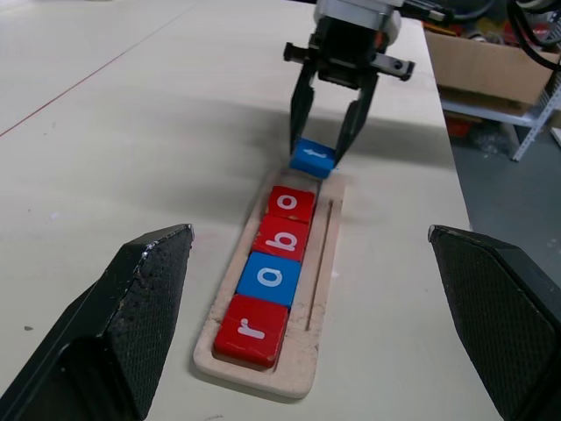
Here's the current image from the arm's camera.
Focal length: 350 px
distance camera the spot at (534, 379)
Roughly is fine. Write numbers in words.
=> six centimetres
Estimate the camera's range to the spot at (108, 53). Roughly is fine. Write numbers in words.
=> forty-four centimetres
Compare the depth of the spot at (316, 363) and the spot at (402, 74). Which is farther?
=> the spot at (402, 74)
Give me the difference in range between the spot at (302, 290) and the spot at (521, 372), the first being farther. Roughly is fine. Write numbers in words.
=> fifteen centimetres
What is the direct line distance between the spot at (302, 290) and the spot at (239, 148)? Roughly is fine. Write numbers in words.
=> fifteen centimetres
